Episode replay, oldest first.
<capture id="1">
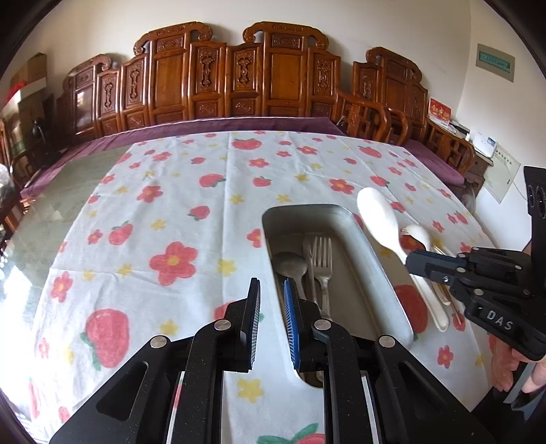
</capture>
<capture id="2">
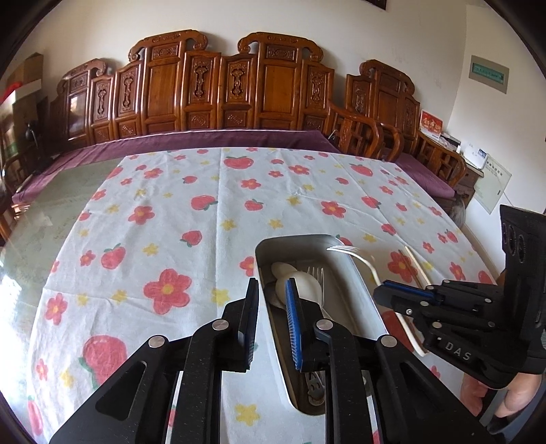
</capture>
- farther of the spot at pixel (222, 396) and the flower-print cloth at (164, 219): flower-print cloth at (164, 219)
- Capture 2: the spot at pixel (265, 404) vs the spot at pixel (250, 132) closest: spot at pixel (265, 404)
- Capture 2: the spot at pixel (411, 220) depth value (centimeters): 44.1
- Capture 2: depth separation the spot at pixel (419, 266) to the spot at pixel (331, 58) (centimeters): 65.3
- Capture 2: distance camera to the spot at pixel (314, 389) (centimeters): 17.5
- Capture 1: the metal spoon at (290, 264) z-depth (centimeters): 26.1
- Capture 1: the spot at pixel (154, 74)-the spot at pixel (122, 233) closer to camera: spot at pixel (122, 233)
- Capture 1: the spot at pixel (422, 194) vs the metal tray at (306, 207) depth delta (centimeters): 16.4
